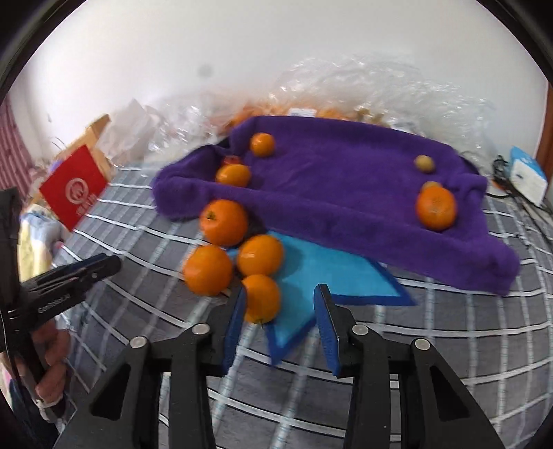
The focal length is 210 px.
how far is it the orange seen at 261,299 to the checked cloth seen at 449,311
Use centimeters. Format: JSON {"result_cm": 14.4}
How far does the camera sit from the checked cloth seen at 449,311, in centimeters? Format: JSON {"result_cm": 11.8}
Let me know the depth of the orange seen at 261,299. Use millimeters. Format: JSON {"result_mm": 127}
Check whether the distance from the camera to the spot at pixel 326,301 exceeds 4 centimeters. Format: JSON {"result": true}
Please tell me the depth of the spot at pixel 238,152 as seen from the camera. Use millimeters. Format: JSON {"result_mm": 281}
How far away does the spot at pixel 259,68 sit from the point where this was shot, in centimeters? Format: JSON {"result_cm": 37.4}
